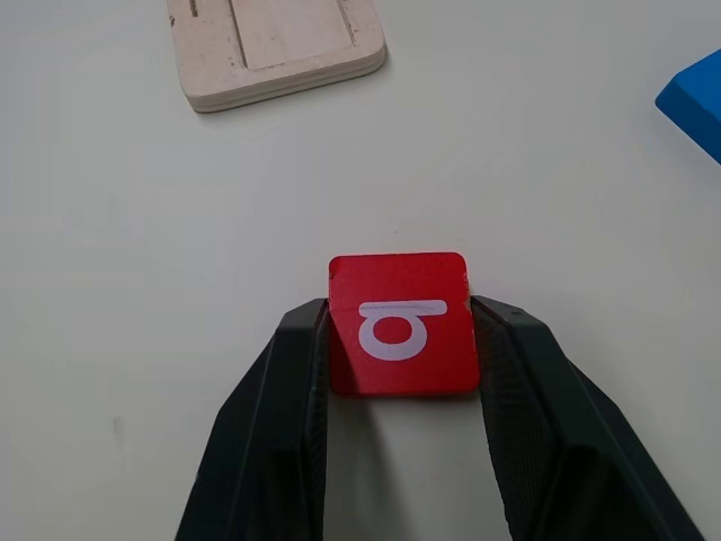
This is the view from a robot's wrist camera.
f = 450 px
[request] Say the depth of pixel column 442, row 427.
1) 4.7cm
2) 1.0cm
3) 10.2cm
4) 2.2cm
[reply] 3
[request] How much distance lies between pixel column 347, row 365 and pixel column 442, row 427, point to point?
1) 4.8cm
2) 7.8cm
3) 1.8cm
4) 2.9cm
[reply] 4
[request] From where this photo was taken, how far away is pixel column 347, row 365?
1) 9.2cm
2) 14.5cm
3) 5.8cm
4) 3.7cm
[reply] 1
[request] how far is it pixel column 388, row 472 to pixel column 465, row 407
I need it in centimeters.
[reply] 2.3cm
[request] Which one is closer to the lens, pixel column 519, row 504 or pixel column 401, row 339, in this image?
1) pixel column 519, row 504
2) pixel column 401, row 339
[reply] 1
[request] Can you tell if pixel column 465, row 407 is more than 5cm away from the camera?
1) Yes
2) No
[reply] 1
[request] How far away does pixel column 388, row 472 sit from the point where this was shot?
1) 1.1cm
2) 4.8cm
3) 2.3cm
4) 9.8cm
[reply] 4
